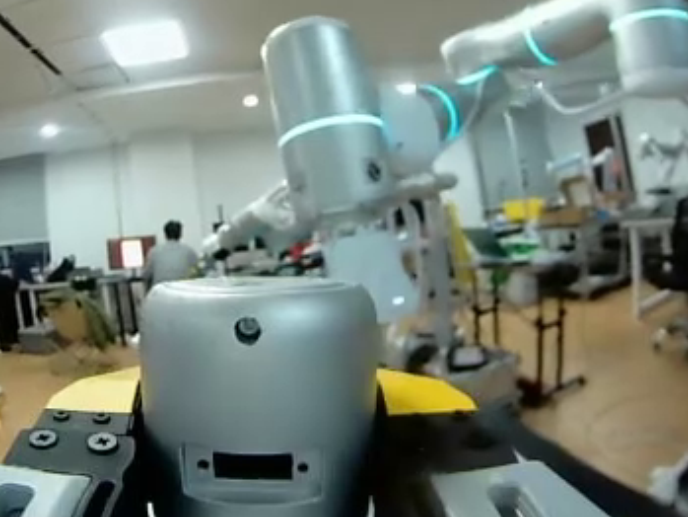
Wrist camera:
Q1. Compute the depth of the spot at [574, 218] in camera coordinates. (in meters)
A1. 3.70 metres

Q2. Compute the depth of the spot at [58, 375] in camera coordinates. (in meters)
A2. 2.87 metres

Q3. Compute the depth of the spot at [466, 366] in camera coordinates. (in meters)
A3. 1.90 metres

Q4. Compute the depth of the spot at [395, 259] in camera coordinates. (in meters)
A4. 0.37 metres

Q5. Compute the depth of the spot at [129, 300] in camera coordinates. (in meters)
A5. 4.30 metres

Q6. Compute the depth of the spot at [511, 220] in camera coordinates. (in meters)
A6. 4.62 metres

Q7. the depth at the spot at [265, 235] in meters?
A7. 1.54 metres

